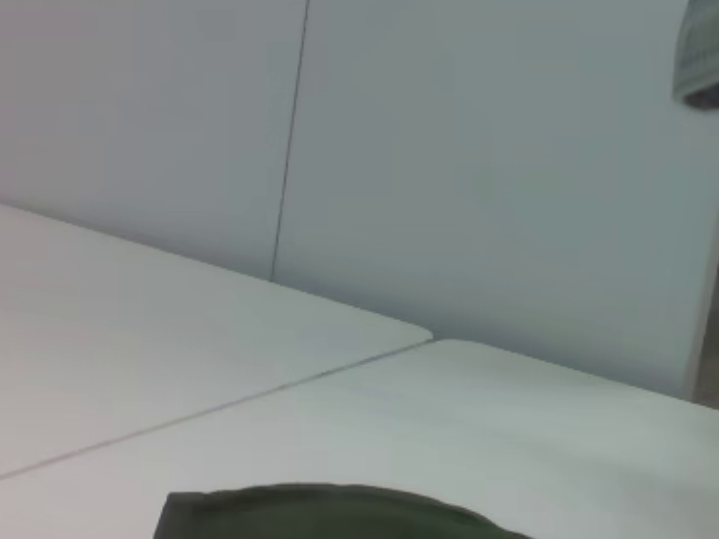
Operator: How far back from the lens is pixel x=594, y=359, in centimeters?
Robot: Approximately 95.2 centimeters
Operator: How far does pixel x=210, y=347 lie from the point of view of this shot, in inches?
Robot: Approximately 33.5 inches
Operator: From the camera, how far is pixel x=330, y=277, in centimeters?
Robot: Approximately 106.9 centimeters
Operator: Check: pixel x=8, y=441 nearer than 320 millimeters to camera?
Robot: No
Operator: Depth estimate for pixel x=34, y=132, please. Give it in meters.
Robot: Approximately 1.216 meters
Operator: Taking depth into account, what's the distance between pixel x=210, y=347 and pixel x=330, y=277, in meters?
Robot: Approximately 0.236 meters
